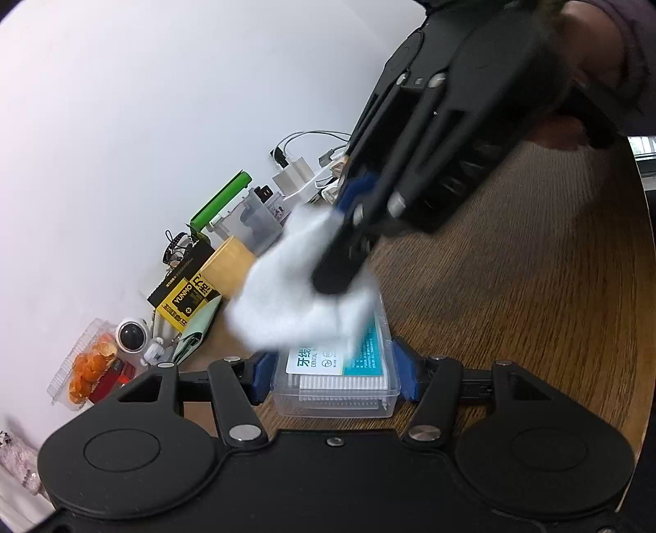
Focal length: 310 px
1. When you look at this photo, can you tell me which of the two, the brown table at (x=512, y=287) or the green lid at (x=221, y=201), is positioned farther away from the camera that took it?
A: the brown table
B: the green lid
B
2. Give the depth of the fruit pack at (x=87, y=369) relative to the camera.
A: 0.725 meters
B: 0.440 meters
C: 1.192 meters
B
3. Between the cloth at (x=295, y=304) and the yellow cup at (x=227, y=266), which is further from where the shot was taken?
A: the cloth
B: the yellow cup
B
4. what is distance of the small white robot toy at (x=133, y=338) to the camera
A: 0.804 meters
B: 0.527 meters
B
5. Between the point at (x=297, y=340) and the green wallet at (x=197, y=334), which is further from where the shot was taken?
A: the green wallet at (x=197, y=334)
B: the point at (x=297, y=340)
A
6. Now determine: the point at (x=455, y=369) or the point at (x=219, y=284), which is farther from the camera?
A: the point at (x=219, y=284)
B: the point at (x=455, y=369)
A
